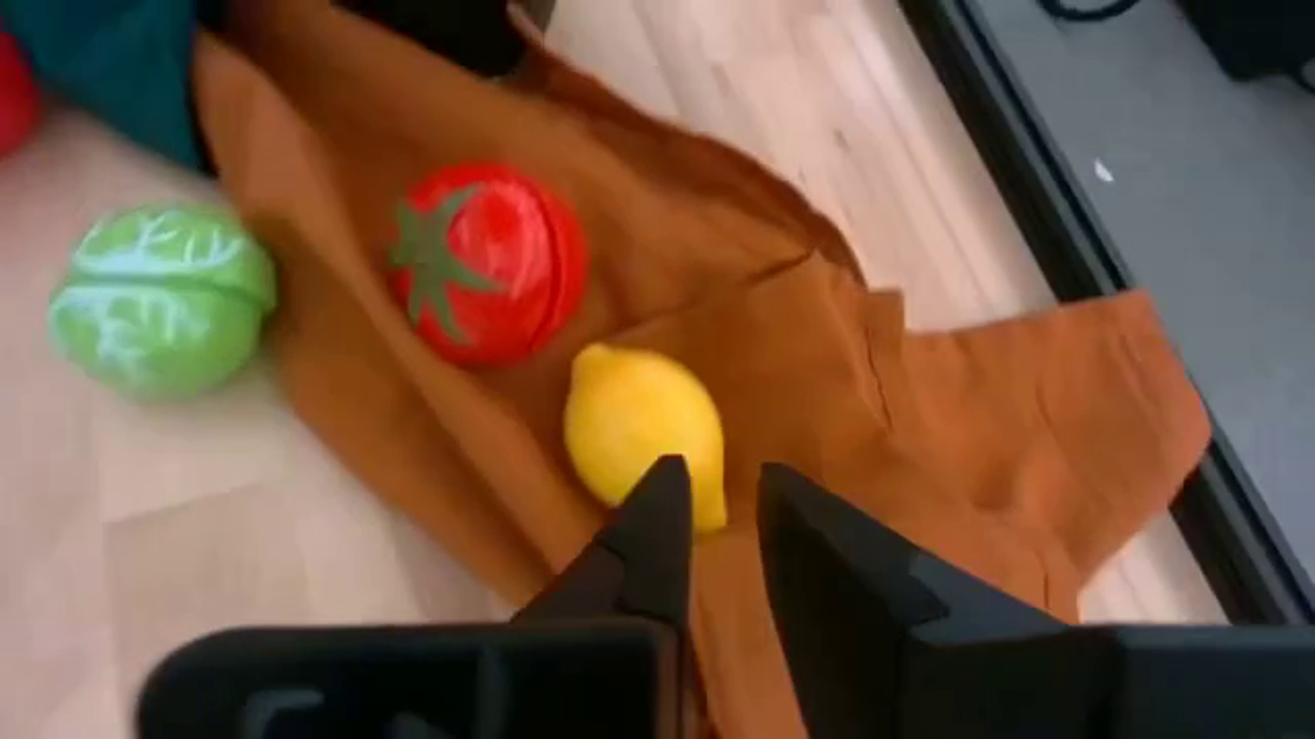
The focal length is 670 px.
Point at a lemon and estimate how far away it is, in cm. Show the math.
Position in the image: (642, 419)
Edge pixels: (564, 438), (724, 438)
Apparent size = 724 - 564 = 160 px
Actual size ~ 4.5 cm
Depth = focal length * actual size / apparent size = 670 * 4.5 / 160 = 18.8 cm
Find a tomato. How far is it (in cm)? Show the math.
Position in the image: (487, 261)
Edge pixels: (412, 191), (554, 333)
Apparent size = sqrt((554 - 412)**2 + (333 - 191)**2) = 201 px
Actual size ~ 5.3 cm
Depth = focal length * actual size / apparent size = 670 * 5.3 / 201 = 17.7 cm
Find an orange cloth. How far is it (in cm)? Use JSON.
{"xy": [966, 411], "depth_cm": 24.1}
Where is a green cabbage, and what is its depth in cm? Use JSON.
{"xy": [159, 298], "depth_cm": 16.4}
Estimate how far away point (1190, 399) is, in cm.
23.9
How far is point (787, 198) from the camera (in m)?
0.244
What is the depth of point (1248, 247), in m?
1.602
